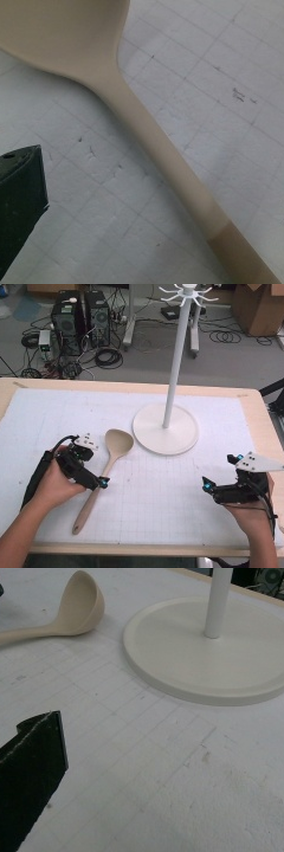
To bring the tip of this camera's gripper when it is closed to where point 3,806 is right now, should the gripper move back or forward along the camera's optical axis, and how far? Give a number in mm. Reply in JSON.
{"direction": "back", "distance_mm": 50}

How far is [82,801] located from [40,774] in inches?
4.25

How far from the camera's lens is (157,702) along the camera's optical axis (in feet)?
0.78

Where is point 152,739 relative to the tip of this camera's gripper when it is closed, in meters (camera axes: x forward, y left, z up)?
(0.097, 0.008, -0.017)

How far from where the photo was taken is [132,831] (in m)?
0.16

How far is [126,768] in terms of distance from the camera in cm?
19.1

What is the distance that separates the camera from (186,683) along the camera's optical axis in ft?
0.78

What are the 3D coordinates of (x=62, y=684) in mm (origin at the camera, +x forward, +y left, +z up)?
(258, 78, 25)

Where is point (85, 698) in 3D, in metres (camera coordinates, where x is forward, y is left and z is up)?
(0.244, 0.052, 0.011)

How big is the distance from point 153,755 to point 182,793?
3.7cm

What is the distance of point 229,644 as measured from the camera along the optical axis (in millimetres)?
279

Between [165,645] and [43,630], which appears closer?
[165,645]

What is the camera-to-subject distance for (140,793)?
177 millimetres

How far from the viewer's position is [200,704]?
0.23 m

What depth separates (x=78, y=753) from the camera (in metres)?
0.20

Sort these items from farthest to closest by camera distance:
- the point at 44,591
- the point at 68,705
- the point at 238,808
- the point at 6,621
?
1. the point at 44,591
2. the point at 6,621
3. the point at 68,705
4. the point at 238,808

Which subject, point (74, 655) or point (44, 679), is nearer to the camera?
point (44, 679)

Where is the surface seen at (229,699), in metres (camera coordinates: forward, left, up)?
(0.226, -0.078, 0.009)

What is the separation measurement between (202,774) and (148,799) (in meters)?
0.04

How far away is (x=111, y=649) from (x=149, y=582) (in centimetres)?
20.0

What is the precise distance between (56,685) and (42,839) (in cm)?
14.3

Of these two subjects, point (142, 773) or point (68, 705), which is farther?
point (68, 705)

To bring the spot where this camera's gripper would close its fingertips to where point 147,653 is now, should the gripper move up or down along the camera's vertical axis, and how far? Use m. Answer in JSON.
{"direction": "up", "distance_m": 0.065}

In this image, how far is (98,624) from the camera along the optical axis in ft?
1.11

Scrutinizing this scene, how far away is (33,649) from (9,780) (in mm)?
269

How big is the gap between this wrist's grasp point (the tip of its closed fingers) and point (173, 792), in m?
0.08

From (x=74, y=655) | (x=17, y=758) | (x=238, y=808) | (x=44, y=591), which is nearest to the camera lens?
(x=17, y=758)
